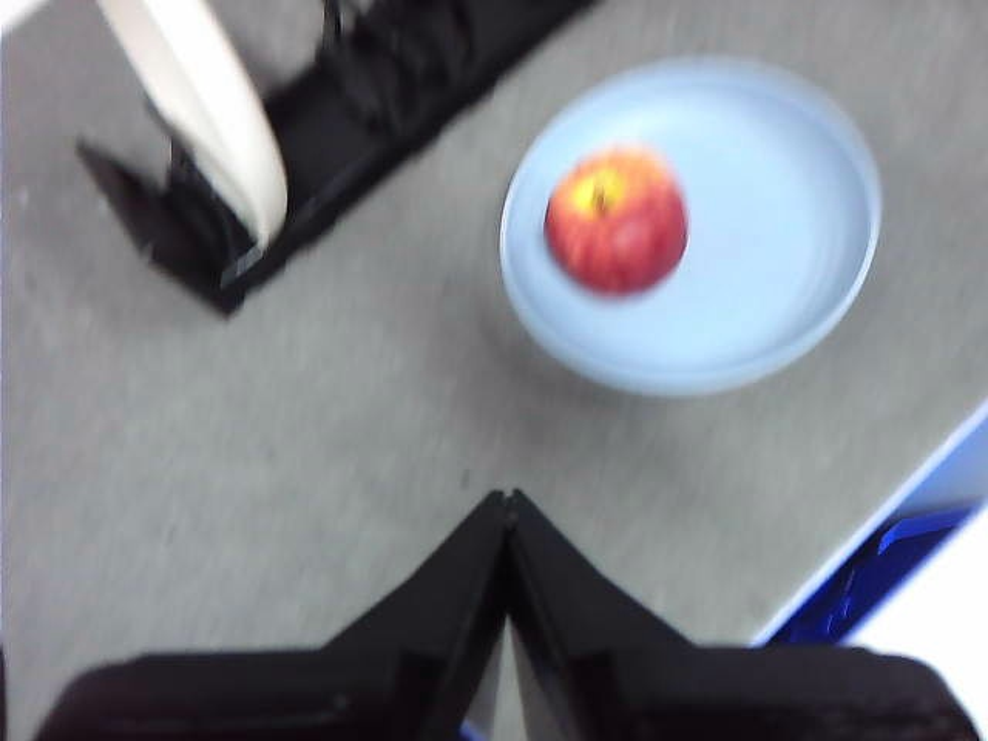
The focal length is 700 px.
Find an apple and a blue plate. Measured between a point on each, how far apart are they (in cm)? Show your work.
Apple: pixel (615, 216), depth ≈ 38.2 cm
Blue plate: pixel (777, 170), depth ≈ 40.3 cm
Gap across the image ≈ 10.0 cm
Depth gap = 40.3 - 38.2 = 2.1 cm
Total distance = sqrt(gap across the image^2 + depth gap^2) = sqrt(10.0^2 + 2.1^2) = 10.2 cm
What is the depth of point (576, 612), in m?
0.086
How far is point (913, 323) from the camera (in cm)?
35.7
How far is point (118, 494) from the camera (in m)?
0.436
